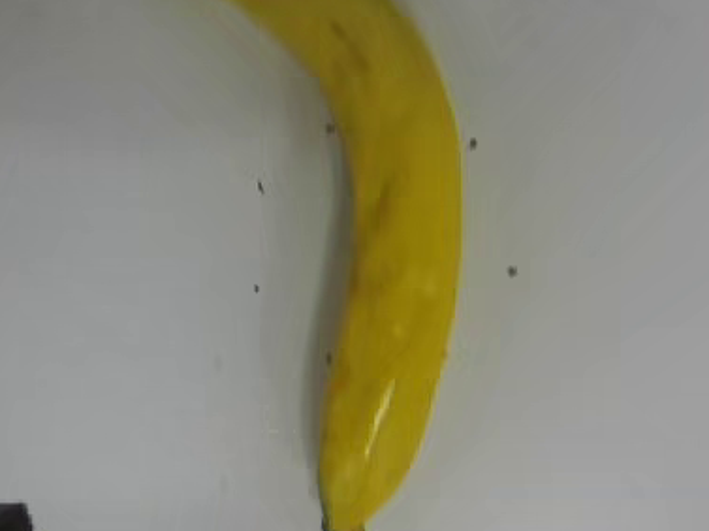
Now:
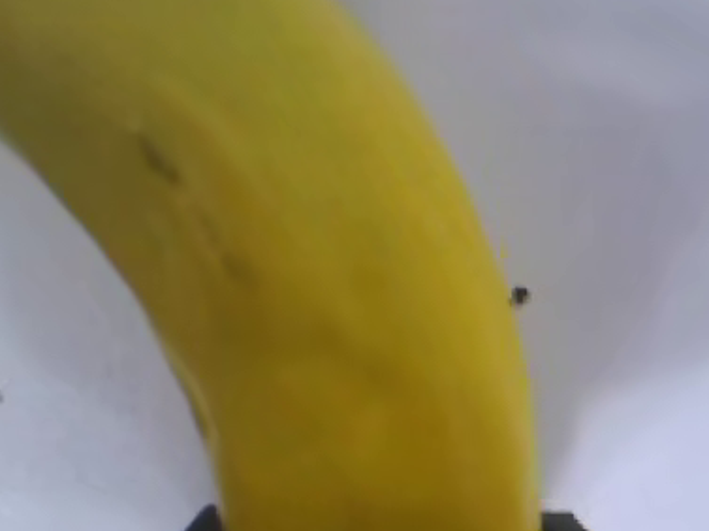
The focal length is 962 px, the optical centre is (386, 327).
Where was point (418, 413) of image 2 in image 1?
[439, 147]
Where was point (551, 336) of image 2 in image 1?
[486, 163]
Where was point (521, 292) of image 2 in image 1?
[473, 142]
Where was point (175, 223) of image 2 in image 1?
[356, 82]
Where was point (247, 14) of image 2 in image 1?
[377, 19]
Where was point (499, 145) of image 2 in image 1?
[461, 85]
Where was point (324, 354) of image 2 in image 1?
[406, 125]
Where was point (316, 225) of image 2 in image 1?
[402, 83]
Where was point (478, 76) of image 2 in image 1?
[452, 58]
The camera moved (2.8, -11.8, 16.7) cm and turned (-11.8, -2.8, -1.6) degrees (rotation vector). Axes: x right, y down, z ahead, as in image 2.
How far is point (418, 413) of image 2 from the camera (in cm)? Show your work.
Same point in image 1: (439, 147)
Lens distortion: small
With the camera's turn undone = (439, 147) rotated by (11.8, 2.8, 1.6) degrees = (500, -68)
Disparity in y = -68 − 413 = -481 px
Pixels from centre = -68 − 327 = -395 px
Depth = (focal length × move down − pixels from centre × move ahead) ÷ disparity = (962 × (-11.8) − (-395) × 16.7) ÷ (-481) = (-11351.6 − (-6596.5)) ÷ (-481) = -4755.1 ÷ (-481) = 9.9 cm
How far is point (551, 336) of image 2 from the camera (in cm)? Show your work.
Same point in image 1: (486, 163)
Lens distortion: small
With the camera's turn undone = (486, 163) rotated by (11.8, 2.8, 1.6) degrees = (549, -50)
Disparity in y = -50 − 336 = -386 px
Pixels from centre = -50 − 327 = -377 px
Depth = (focal length × move down − pixels from centre × move ahead) ÷ disparity = (962 × (-11.8) − (-377) × 16.7) ÷ (-386) = (-11351.6 − (-6295.9)) ÷ (-386) = -5055.7 ÷ (-386) = 13.1 cm
